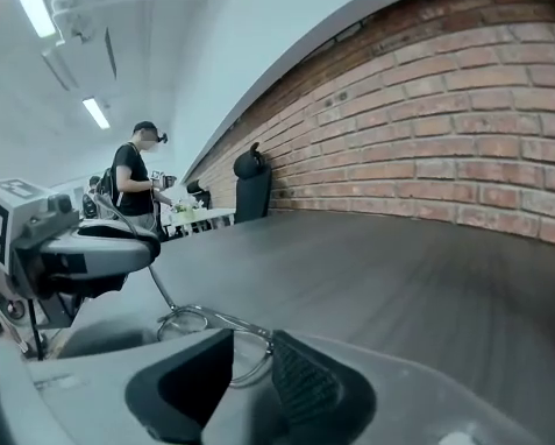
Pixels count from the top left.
Point (388, 217): less than 0.3 meters from camera?
Answer:
No.
Point (276, 324): less than 0.07 meters from camera?
Answer:
No.
Point (360, 174): less than 2 meters from camera?
Answer:
Yes.
